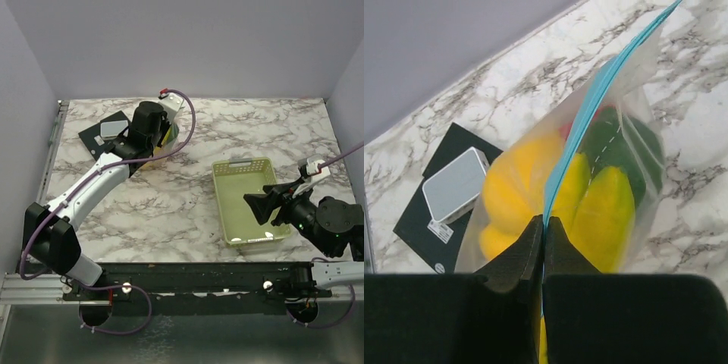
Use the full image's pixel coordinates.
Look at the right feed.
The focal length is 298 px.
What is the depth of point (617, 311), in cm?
3.1
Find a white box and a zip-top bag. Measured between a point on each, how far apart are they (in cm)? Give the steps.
White box: at (454, 184), depth ≈ 41.6 cm
Zip-top bag: at (634, 144), depth ≈ 17.1 cm
Offset in the image plane ≈ 19.2 cm
Depth offset = 41.6 − 17.1 = 24.5 cm
Straight-line distance = √(offset in the image plane² + depth offset²) = √(19.2² + 24.5²) = 31.1 cm
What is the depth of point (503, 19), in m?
0.452
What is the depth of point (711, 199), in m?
0.340
